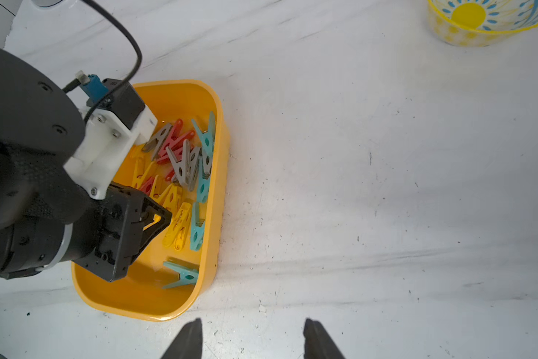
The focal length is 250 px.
Move the end effector until it points at the small patterned bowl seen at (493, 8) — how far in each direction, sideways and vertical (mm)? -> Right by 267 mm and up by 139 mm
Determine the axial distance between the fingertips and the small patterned bowl seen at (493, 8). Report lengths in mm. -> 275 mm
